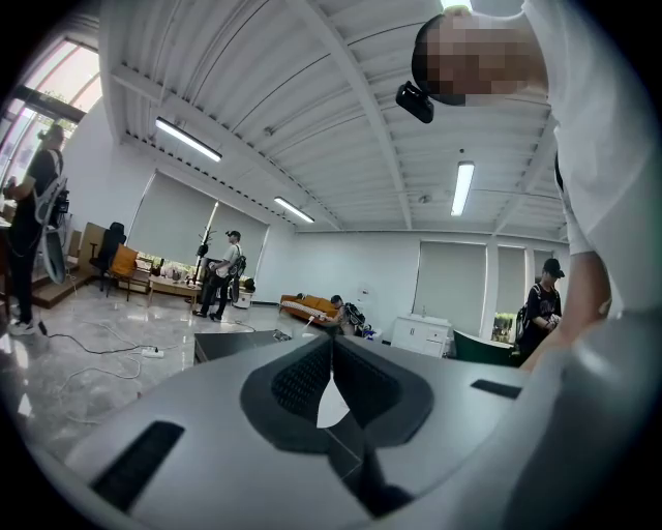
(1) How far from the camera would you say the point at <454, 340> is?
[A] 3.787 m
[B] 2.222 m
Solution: B
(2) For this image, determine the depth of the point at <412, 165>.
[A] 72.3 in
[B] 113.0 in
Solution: A
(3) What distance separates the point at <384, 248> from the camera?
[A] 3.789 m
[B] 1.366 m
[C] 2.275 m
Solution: A
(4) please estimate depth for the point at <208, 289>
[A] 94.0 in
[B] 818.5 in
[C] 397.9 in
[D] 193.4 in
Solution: A
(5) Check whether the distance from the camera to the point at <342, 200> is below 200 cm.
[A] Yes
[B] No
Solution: B
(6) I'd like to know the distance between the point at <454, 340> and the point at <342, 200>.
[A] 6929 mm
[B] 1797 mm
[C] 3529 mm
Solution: C
